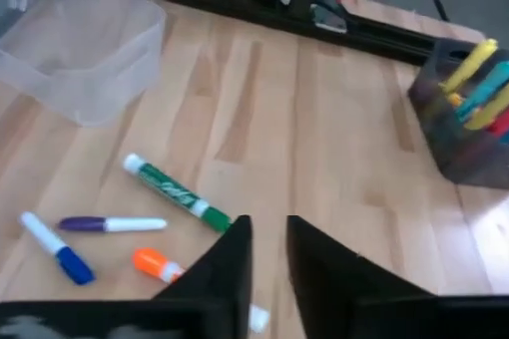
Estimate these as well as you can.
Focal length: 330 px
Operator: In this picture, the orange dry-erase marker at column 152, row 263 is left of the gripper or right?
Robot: left
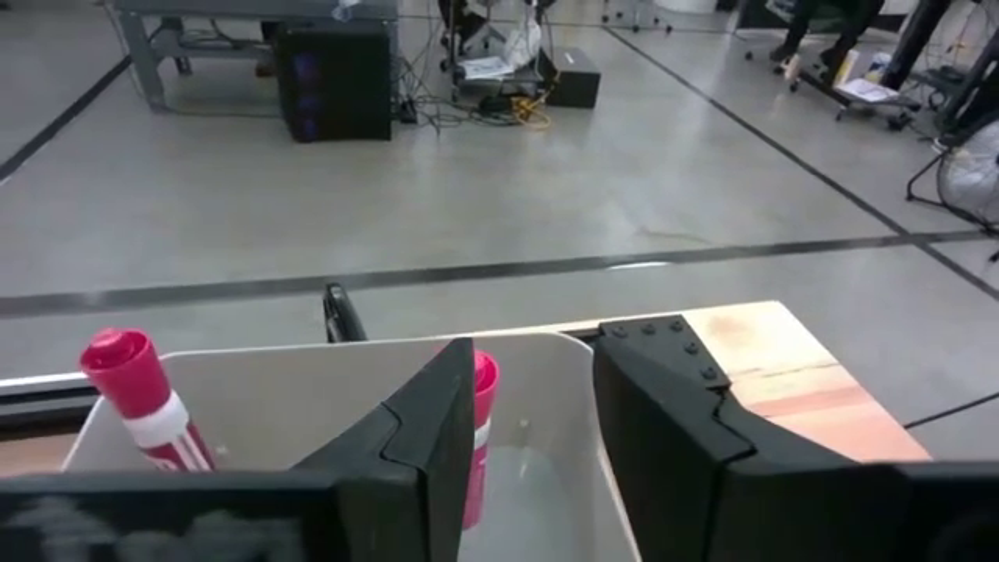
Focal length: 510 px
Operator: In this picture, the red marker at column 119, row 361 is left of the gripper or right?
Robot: left
